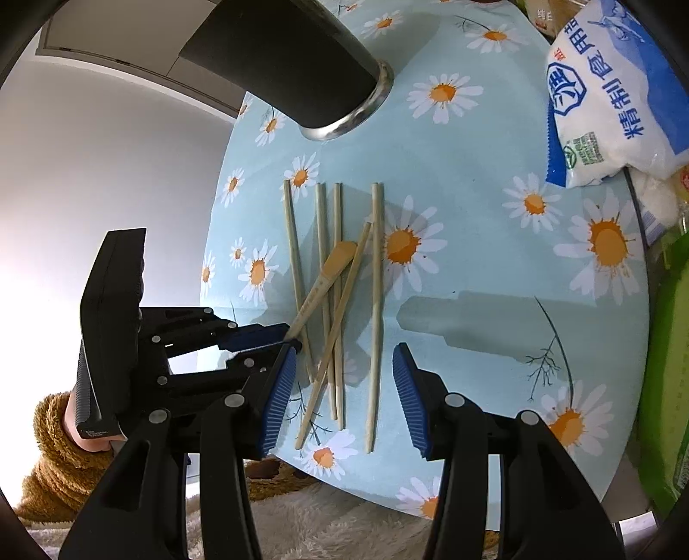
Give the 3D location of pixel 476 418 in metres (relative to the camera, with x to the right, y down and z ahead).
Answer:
(0.040, 0.039, 0.064)

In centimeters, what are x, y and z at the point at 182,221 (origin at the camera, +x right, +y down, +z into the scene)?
(-88.9, -36.1, 125.6)

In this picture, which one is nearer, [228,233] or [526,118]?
[526,118]

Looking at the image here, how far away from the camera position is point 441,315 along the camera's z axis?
14.8cm

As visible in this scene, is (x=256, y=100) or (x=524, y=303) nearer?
(x=524, y=303)

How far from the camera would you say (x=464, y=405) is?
0.229 feet

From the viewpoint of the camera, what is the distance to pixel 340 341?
0.618 ft

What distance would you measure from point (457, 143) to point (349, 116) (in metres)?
0.105

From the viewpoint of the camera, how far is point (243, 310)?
0.885 feet

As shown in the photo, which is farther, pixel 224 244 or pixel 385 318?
pixel 224 244

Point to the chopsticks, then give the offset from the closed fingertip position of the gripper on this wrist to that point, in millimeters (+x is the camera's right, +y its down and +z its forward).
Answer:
(374, 301), offset (21, -26, 45)

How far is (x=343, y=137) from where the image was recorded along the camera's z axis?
21.4 cm

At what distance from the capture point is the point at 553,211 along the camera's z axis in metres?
0.110

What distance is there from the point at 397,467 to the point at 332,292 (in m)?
0.137

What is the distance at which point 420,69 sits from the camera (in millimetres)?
170

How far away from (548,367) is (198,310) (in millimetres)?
250

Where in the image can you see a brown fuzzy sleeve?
(56,465)

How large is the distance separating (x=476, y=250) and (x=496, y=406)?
91 millimetres

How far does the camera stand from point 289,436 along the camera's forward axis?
8.26 inches

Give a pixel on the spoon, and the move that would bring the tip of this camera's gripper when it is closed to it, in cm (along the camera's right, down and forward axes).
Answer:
(331,266), offset (-0.8, -5.0, 6.1)
